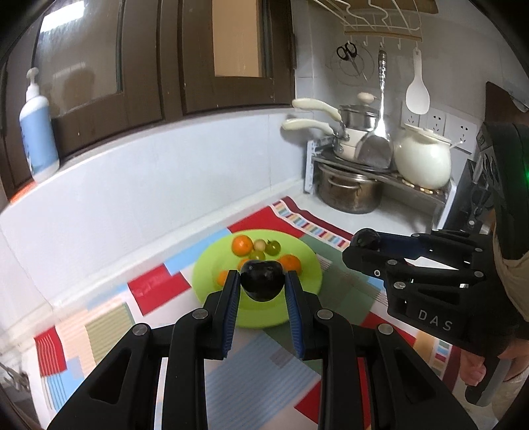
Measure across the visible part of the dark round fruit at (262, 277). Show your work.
Actual size ≈ 2.6 cm
Opposite edges: (262, 260), (262, 302)
Size in the image = 302 − 260 = 42 px
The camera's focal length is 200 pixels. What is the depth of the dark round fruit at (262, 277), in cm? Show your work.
Depth = focal length × actual size ÷ size in the image = 200 × 2.6 ÷ 42 = 12.4 cm
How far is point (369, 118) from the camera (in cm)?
39.9
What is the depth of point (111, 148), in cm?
22.9
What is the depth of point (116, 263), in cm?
29.6
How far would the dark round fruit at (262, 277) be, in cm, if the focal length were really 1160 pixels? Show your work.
Depth = focal length × actual size ÷ size in the image = 1160 × 2.6 ÷ 42 = 71.8 cm
